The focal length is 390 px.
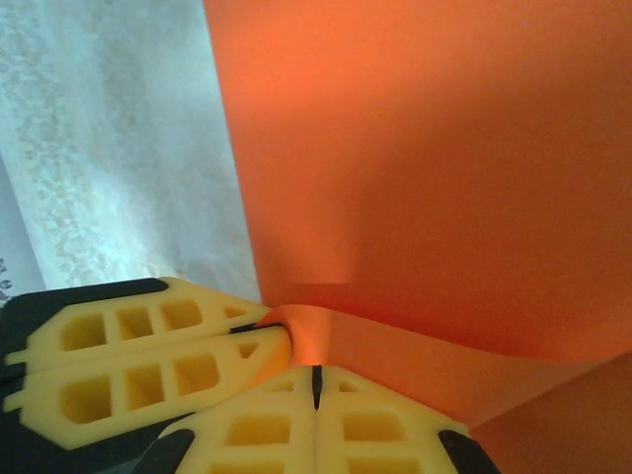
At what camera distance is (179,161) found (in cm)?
14.2

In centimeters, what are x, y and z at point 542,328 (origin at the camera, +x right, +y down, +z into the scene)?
(3.7, 1.4, 6.4)

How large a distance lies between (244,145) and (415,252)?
59mm

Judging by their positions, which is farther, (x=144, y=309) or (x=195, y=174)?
(x=195, y=174)

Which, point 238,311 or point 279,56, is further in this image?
point 238,311

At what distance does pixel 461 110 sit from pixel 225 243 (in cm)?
9.3

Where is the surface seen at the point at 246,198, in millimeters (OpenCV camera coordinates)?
(-21, -13, 117)

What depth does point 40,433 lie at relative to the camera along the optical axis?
0.077 metres

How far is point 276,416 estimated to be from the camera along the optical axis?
7.0 cm

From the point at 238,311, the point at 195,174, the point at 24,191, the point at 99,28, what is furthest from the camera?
the point at 24,191

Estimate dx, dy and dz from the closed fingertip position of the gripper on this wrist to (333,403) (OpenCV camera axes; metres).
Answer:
(0.003, -0.005, -0.021)

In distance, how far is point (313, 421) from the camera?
0.218ft

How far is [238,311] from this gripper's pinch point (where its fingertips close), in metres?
0.034

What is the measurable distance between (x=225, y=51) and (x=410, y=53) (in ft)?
0.189

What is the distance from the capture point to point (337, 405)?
0.234ft

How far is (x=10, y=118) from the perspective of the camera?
0.379 metres

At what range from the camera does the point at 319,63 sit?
83 millimetres

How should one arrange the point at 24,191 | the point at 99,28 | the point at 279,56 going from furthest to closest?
the point at 24,191 > the point at 99,28 > the point at 279,56

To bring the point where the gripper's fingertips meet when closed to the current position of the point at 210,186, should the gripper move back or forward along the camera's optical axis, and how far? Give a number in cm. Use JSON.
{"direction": "forward", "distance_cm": 3.7}

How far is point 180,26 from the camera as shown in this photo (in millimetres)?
117

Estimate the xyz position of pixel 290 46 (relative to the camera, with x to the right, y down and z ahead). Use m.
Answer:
(-0.006, -0.044, 0.087)

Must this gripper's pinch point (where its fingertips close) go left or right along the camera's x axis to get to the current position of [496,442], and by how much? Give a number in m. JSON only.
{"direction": "right", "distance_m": 0.033}

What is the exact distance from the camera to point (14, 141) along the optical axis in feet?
1.305

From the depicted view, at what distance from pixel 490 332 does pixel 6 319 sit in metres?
0.111

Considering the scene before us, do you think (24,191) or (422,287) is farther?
(24,191)

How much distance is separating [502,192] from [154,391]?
9.0 centimetres

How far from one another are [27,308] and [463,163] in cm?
10.9
